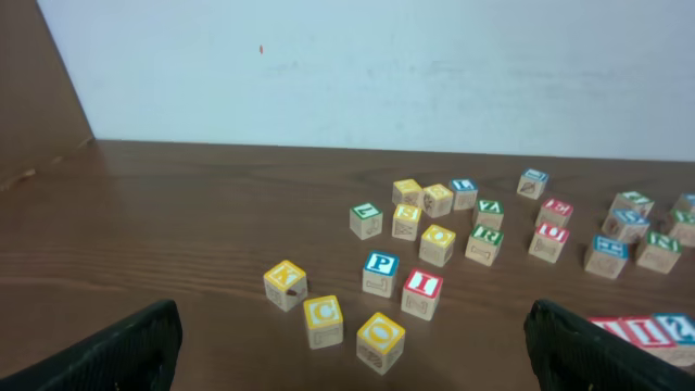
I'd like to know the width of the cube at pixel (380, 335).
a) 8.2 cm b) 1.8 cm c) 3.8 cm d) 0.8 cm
c) 3.8 cm
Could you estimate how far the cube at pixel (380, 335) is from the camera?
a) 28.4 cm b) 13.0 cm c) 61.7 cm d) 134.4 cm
a) 28.4 cm
